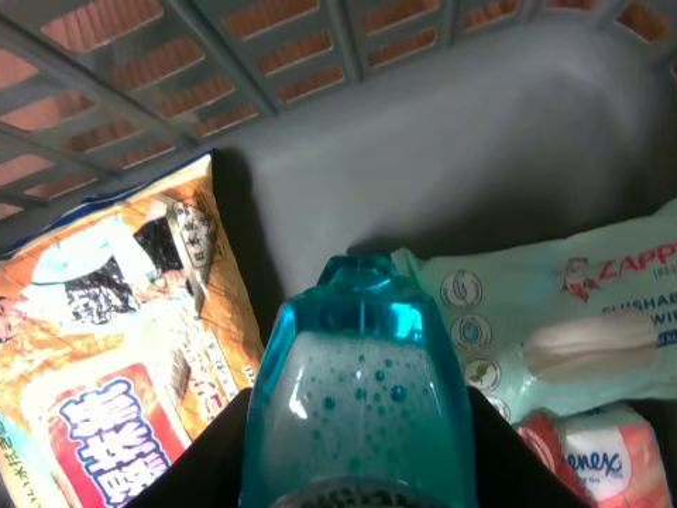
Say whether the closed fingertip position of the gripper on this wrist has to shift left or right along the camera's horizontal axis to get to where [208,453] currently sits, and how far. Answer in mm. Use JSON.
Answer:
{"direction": "left", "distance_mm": 20}

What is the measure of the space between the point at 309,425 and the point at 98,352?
0.433 feet

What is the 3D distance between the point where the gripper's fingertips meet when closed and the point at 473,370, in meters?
0.082

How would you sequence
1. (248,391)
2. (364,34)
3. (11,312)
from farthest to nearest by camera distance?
1. (11,312)
2. (364,34)
3. (248,391)

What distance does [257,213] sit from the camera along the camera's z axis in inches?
7.72

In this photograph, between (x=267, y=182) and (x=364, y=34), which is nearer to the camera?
(x=364, y=34)

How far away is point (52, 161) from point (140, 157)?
3.0 cm

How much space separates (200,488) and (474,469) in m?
0.037

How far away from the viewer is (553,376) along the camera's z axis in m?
0.159

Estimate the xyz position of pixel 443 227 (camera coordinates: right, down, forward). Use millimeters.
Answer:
(43, -11, 188)

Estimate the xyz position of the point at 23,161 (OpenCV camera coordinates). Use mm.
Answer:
(-108, -32, 157)

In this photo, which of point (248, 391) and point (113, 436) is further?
point (113, 436)

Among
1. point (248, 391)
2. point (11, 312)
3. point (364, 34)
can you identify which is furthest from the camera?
point (11, 312)

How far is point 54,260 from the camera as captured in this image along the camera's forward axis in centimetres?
17.3

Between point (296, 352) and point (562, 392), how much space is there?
0.411ft

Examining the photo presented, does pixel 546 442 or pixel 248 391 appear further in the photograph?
pixel 546 442

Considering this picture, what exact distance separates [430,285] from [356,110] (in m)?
0.079

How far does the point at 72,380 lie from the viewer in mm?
170

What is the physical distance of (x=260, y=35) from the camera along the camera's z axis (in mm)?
132

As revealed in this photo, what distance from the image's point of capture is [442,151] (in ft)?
0.614

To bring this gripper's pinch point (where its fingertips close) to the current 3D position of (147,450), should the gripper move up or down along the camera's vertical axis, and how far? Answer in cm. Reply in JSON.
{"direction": "down", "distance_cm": 4.1}

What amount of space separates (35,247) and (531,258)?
7.29 inches

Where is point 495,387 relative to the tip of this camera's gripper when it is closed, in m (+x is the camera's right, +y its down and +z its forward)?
(0.055, 0.014, 0.067)

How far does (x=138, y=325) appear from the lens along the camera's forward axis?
0.170 m

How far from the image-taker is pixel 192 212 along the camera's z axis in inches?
6.79

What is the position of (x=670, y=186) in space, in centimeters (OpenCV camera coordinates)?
(12.7, -2.6, 17.2)

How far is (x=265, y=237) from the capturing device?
196 mm
